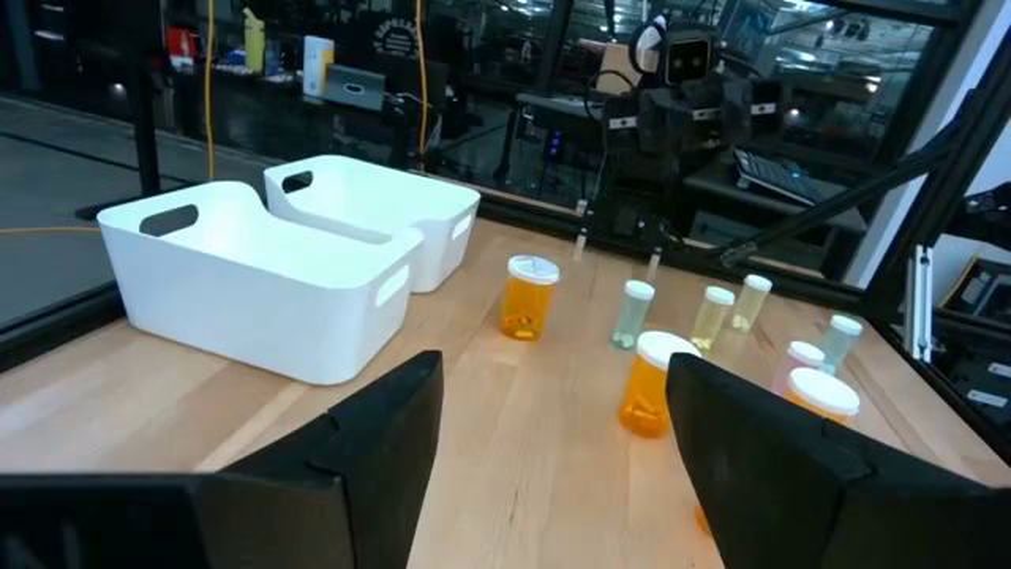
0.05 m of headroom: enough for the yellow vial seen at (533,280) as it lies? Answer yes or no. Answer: no
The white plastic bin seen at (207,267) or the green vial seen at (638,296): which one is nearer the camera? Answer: the white plastic bin
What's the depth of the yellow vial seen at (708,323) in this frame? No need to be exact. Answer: approx. 0.50 m
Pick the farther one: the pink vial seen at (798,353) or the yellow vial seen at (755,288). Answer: the yellow vial
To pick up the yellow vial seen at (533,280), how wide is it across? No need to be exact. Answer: approx. 0.04 m
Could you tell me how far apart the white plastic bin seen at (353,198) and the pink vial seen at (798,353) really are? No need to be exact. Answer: approx. 0.49 m
